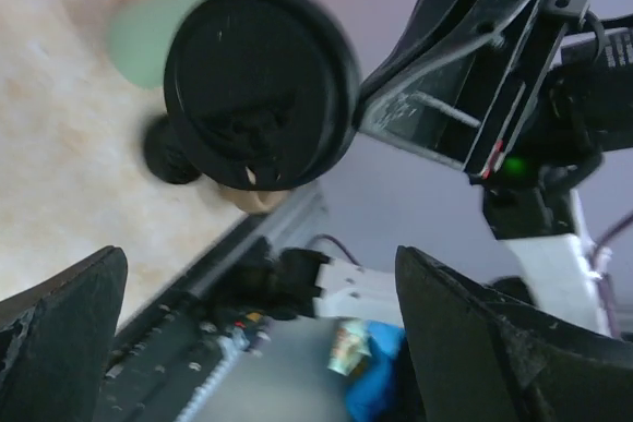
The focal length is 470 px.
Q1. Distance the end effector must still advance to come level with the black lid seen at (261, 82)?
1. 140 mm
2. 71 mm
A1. 2

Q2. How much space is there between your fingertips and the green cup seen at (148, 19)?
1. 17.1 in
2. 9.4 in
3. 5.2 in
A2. 1

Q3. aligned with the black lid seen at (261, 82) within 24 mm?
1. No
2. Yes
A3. 2

